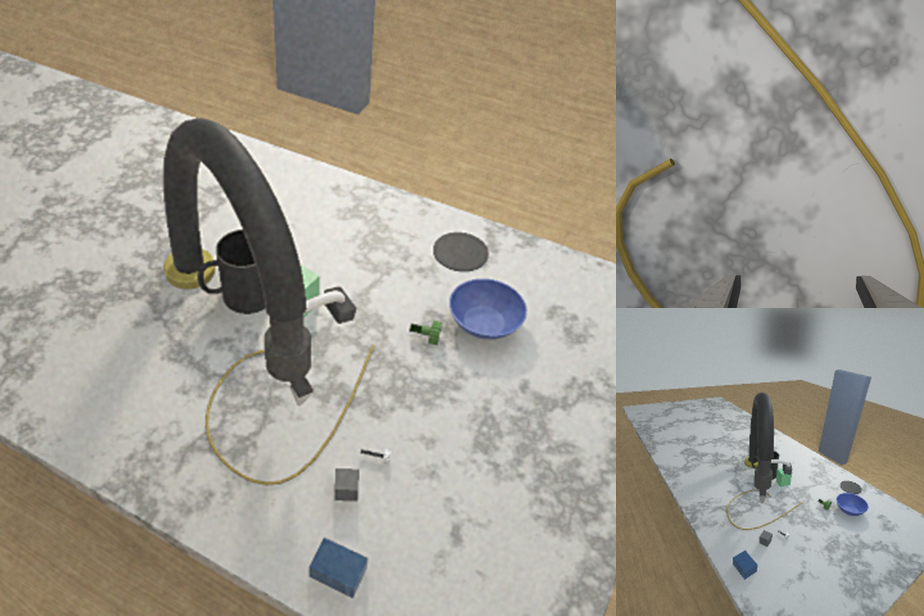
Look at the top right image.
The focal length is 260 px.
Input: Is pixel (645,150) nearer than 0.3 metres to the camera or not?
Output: yep
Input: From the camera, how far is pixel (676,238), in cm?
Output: roughly 19.6 centimetres
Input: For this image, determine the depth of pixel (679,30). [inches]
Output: roughly 6.8 inches
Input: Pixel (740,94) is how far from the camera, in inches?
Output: roughly 7.0 inches
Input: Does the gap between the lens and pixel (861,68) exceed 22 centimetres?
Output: nope
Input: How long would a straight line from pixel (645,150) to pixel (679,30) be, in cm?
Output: roughly 8.5 centimetres
